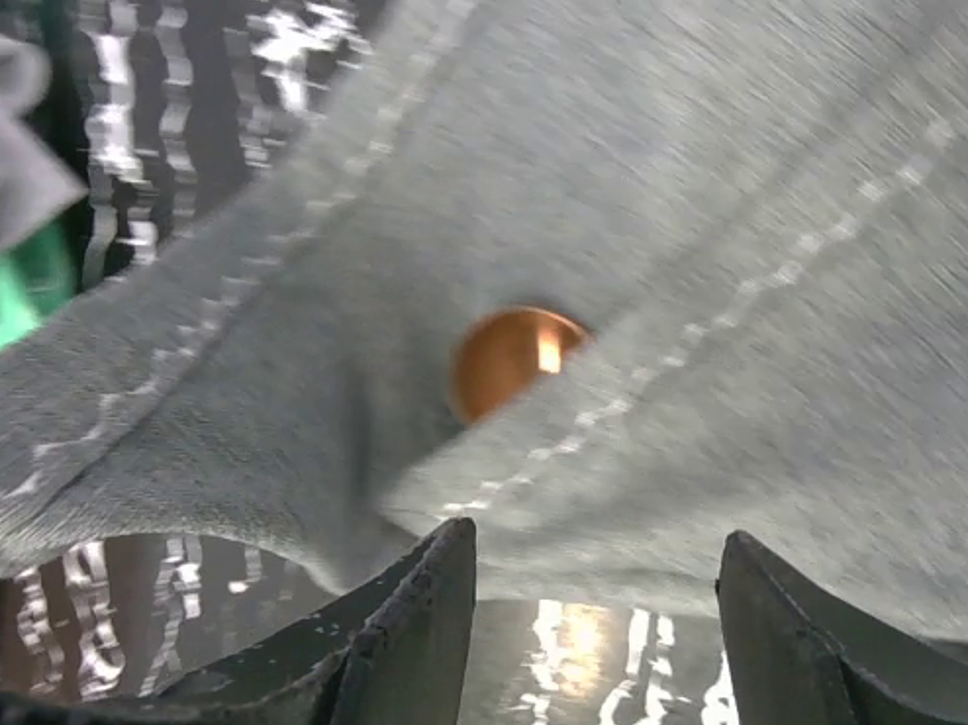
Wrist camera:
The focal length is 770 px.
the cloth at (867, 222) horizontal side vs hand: right
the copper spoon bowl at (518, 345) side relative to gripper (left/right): left
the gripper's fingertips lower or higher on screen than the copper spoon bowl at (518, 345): lower
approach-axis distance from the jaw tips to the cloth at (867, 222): 117 mm
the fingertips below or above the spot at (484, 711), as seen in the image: above
